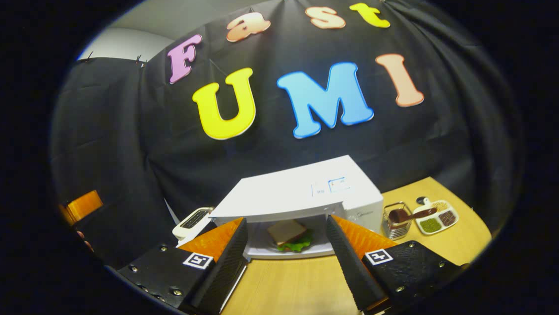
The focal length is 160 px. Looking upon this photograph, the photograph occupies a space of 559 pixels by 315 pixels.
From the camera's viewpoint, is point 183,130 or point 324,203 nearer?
point 324,203

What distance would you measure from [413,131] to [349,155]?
0.328 meters

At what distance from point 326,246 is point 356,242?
1.245 ft

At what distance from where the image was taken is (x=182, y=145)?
0.644 metres

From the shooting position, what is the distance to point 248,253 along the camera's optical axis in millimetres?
435

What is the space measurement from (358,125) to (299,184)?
0.344 metres

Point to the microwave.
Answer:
(303,194)

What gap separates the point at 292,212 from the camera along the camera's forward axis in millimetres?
309

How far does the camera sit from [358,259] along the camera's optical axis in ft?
0.215

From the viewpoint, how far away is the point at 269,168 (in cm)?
62.3

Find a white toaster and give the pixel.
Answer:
[192,221]

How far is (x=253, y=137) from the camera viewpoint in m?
0.605

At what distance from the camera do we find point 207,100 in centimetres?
59.5

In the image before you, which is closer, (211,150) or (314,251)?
(314,251)

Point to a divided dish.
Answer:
[434, 217]

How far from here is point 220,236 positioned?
0.349 feet

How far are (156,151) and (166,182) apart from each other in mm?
187

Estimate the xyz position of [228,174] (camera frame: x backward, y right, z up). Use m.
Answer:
(-0.652, -0.221, -0.085)

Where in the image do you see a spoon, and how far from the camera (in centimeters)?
(396, 218), 33.3 centimeters

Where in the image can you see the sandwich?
(287, 232)

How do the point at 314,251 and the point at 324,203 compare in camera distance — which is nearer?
the point at 324,203

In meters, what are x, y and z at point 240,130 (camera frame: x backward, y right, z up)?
(-0.604, -0.156, 0.119)
